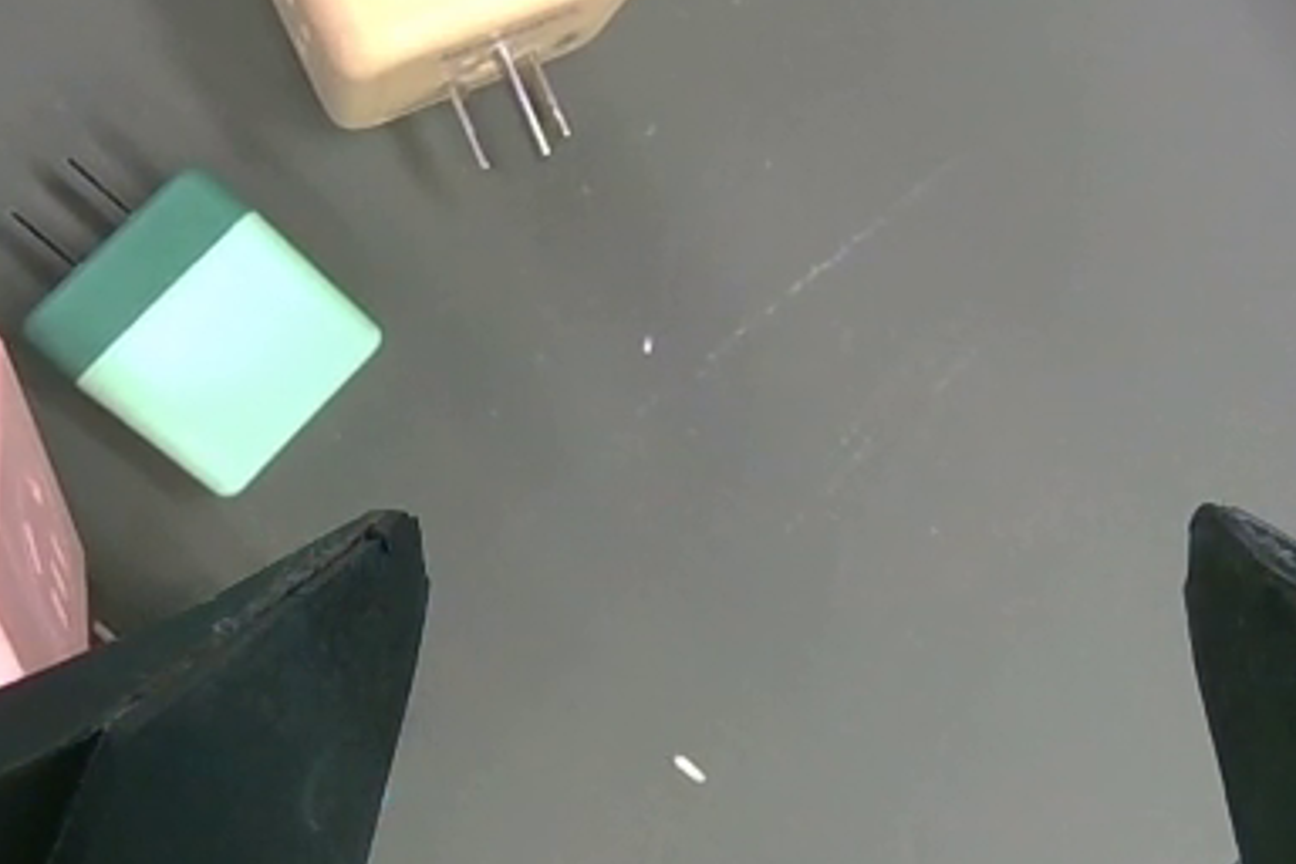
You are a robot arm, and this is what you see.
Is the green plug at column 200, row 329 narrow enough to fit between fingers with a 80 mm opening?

yes

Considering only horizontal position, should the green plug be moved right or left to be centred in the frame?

right

